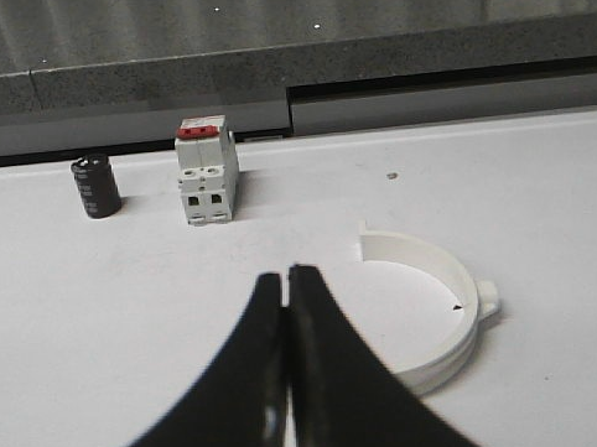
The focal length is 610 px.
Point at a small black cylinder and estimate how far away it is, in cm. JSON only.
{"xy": [92, 171], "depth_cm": 48.9}
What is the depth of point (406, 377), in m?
0.31
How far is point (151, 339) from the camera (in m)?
0.38
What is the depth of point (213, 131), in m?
0.47
